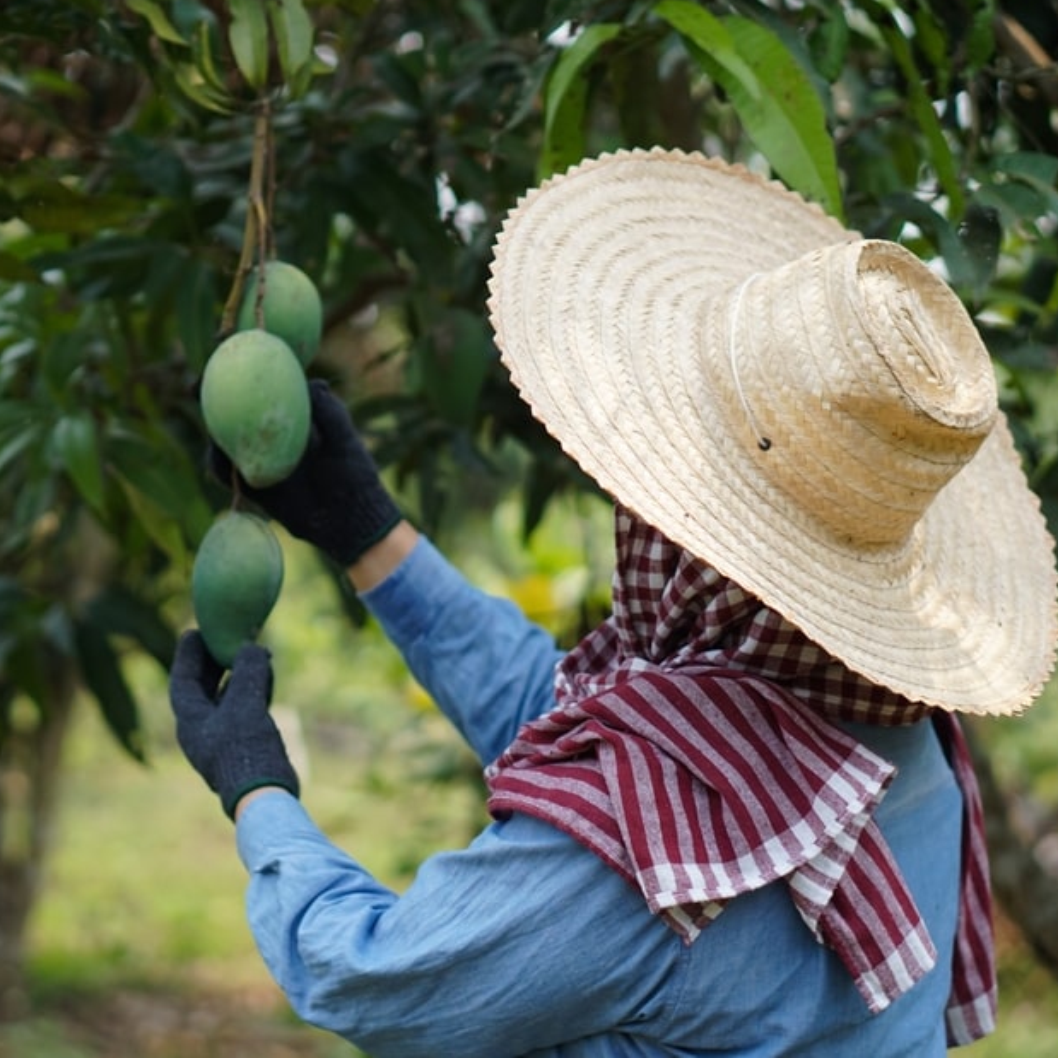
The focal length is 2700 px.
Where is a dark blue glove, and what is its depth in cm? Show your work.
Position in the image: (327, 486)
Endpoints: (311, 382), (364, 551)
Span in pixels = sqrt((364 - 311)^2 + (551 - 382)^2) = 177 px
Actual span ≈ 13.6 cm
Depth = focal length * actual span / span in pixels = 2700 * 13.6 / 177 = 207.5 cm
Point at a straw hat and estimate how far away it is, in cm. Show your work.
Position in the image: (787, 417)
Endpoints: (540, 187), (1053, 658)
Span in pixels = sqrt((1053 - 540)^2 + (658 - 187)^2) = 696 px
Actual span ≈ 45.2 cm
Depth = focal length * actual span / span in pixels = 2700 * 45.2 / 696 = 175.3 cm
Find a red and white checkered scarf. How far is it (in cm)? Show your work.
Position in the image: (744, 775)
Endpoints: (580, 646), (995, 990)
Span in pixels = sqrt((995 - 580)^2 + (990 - 646)^2) = 539 px
Actual span ≈ 34.2 cm
Depth = focal length * actual span / span in pixels = 2700 * 34.2 / 539 = 171.3 cm
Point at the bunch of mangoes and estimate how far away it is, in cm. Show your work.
Position in the image: (253, 445)
Endpoints: (223, 664), (281, 264)
Span in pixels = sqrt((281 - 223)^2 + (664 - 264)^2) = 404 px
Actual span ≈ 27.6 cm
Depth = focal length * actual span / span in pixels = 2700 * 27.6 / 404 = 184.5 cm
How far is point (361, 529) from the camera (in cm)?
209.3
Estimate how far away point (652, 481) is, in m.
1.699
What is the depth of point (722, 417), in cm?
175.9
